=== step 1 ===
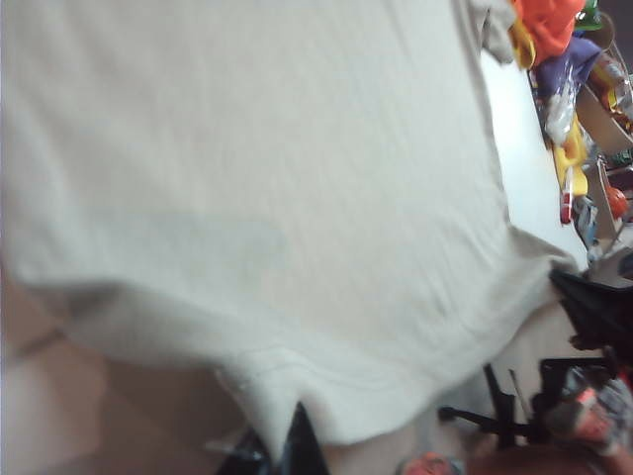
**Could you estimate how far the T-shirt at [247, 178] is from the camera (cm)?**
It's 21.7 centimetres away.

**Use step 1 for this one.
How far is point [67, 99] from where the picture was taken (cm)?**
15.8 centimetres.

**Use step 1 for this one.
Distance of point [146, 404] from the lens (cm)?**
15.9 centimetres, roughly.

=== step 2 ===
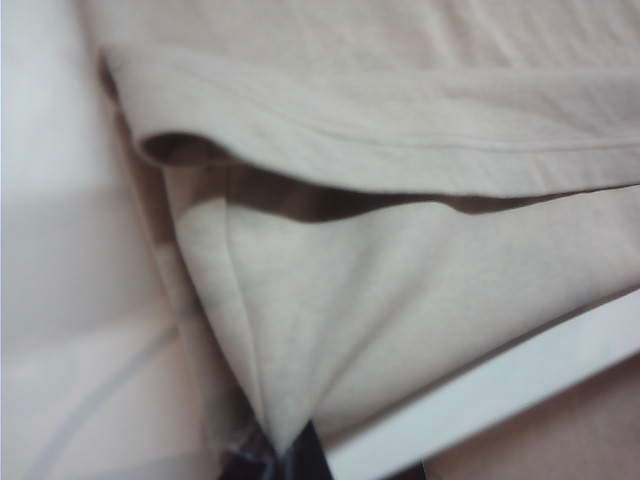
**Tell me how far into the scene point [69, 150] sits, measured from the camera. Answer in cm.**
It's about 13.5 centimetres away.

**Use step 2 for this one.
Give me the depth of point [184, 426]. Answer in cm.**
Roughly 13.5 centimetres from the viewpoint.

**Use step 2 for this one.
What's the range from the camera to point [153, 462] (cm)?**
The depth is 13.0 centimetres.

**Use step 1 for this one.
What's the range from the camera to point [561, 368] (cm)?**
174.0 centimetres from the camera.

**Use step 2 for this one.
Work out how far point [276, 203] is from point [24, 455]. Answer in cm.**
It's about 9.4 centimetres.

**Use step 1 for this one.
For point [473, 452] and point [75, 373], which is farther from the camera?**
Point [473, 452] is the farther one.

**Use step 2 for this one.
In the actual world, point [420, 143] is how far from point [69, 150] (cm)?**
Approximately 11.1 centimetres.

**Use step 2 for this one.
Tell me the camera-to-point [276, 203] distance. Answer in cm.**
Somewhere near 13.2 centimetres.

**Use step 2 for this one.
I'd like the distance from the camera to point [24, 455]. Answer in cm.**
Estimated at 11.8 centimetres.

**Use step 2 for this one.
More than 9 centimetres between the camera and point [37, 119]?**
yes

